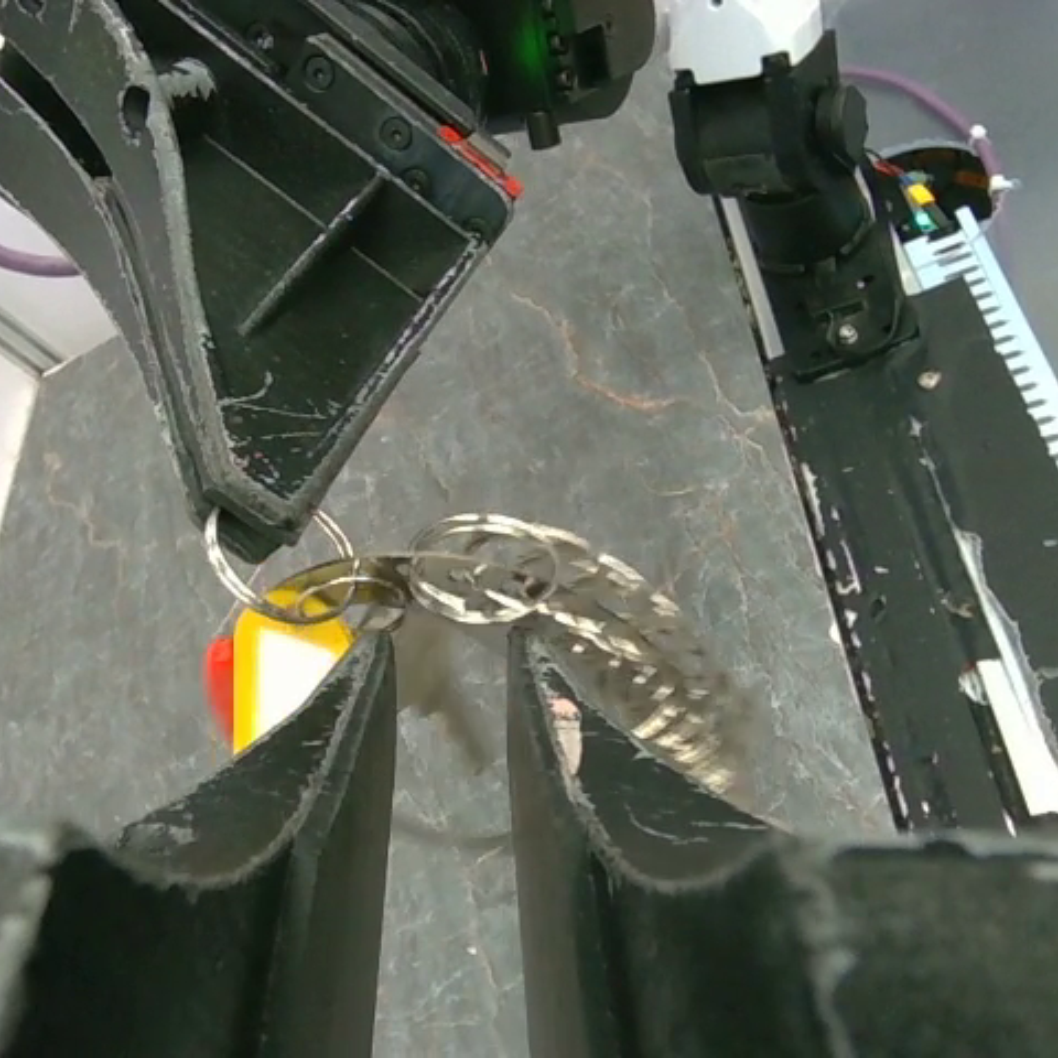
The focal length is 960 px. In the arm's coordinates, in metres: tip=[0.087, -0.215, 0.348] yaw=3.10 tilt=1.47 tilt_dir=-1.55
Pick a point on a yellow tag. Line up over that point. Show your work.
Yellow tag: pixel (285, 655)
Where the gripper would land: (868, 954)
Error right in the image ~ -0.021 m
Error up in the image ~ -0.001 m
Image right, in the arm's axes = (cos(yaw), sin(yaw)) = (cos(3.10), sin(3.10)) = (-0.999, 0.042)
Image up, in the arm's axes = (-sin(yaw), cos(yaw)) = (-0.042, -0.999)
Move = error right * image right + error up * image up = -0.021 * (-0.999, 0.042) + (-0.001) * (-0.042, -0.999) = (0.021, 0.000) m
Goal = tip + move = (0.087, -0.215) + (0.021, 0.000) = (0.108, -0.215) m
Distance to move = sqrt(0.021**2 + 0.000**2) = 0.021 m
Lined up to begin with (within 0.02 m)? 0.021 >= 0.02, so no
